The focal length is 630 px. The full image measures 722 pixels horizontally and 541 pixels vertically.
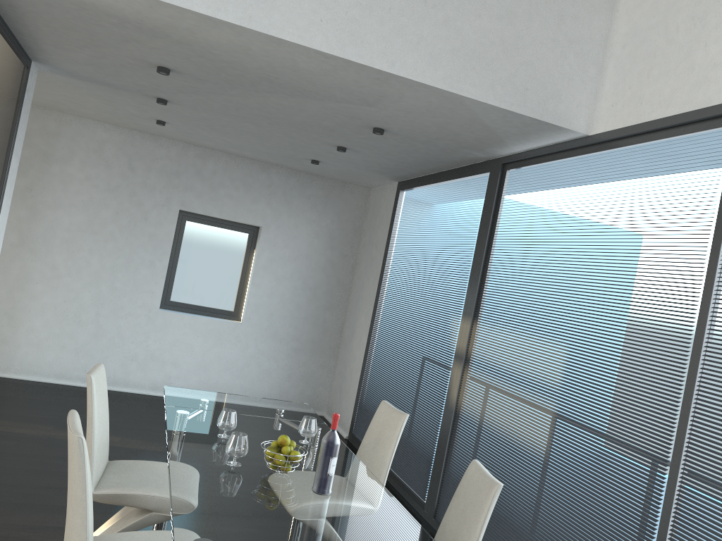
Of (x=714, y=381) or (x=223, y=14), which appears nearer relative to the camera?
(x=714, y=381)

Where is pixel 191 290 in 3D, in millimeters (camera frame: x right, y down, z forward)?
(-1883, 223, 6945)

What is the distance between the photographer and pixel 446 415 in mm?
4566

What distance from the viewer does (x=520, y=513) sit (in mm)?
3537

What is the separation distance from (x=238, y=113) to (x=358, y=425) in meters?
3.22

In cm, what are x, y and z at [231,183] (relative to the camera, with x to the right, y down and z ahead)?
(-141, -95, 682)

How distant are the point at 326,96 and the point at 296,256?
337 cm

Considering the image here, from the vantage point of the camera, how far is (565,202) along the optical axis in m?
3.71

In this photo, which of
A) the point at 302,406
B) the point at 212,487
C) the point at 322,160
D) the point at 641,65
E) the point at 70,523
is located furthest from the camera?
the point at 322,160

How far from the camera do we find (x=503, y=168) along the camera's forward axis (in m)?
4.52

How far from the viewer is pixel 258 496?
238cm

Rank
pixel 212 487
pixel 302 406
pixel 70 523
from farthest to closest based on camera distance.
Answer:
1. pixel 302 406
2. pixel 212 487
3. pixel 70 523

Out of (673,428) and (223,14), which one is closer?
(673,428)

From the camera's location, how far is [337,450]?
2538mm

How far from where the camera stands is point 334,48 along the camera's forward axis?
3.12m

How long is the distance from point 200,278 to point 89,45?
351 cm

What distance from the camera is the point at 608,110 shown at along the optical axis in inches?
138

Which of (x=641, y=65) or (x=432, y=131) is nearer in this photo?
(x=641, y=65)

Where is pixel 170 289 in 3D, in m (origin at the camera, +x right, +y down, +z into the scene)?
(-2.09, 0.21, 6.86)

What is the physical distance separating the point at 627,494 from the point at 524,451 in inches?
31.8

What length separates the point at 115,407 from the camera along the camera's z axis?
590cm

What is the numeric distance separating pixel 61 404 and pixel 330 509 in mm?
4168

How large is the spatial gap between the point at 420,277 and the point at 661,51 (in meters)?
2.79
